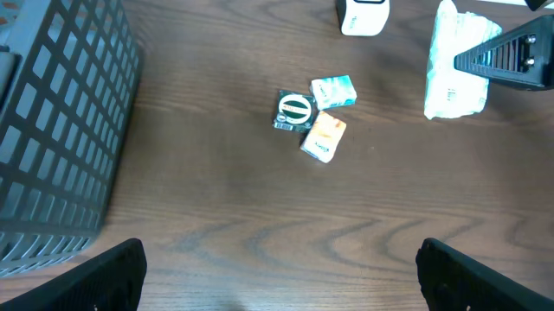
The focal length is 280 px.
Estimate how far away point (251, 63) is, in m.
0.527
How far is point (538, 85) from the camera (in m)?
0.270
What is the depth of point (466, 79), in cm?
30.1
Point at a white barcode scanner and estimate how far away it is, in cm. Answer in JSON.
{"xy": [362, 13], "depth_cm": 53.7}
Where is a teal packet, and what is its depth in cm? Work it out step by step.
Pixel: (295, 117)
Endpoints: (277, 108), (314, 115)
Span in the image = √((314 − 277)² + (115 − 108)²) = 38 px
True span ≈ 6.4 cm
Distance = focal length × true span ÷ span in the image = 280 × 6.4 ÷ 38 = 47.2 cm
